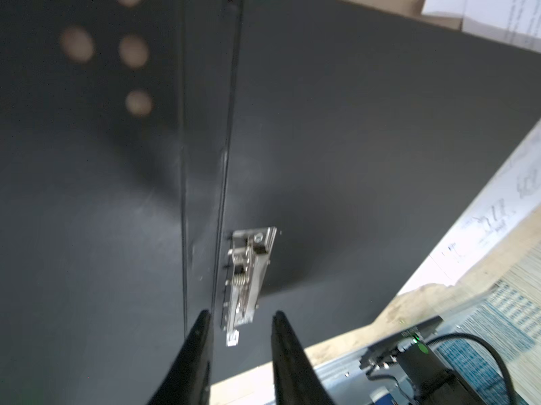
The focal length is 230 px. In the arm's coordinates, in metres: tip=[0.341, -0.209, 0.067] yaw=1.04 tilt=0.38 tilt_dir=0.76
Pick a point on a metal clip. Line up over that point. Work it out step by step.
Metal clip: at (248, 280)
Where the gripper would land: (217, 243)
Offset right in the picture ≈ 0.019 m
Offset up in the picture ≈ -0.043 m
Picture right, in the arm's axes = (cos(yaw), sin(yaw)) = (cos(1.04), sin(1.04)) = (0.506, 0.862)
Picture up, in the arm's axes = (-sin(yaw), cos(yaw)) = (-0.862, 0.506)
Move = offset right · picture right + offset up · picture up = 0.019 · (0.506, 0.862) + (-0.043) · (-0.862, 0.506) = (0.047, -0.005) m
Goal = tip + move = (0.341, -0.209) + (0.047, -0.005) = (0.388, -0.214) m
Length of the move = √(0.047² + (-0.005)²) = 0.047 m
Already lined up (within 0.02 m)? 0.047 ≥ 0.02, so no
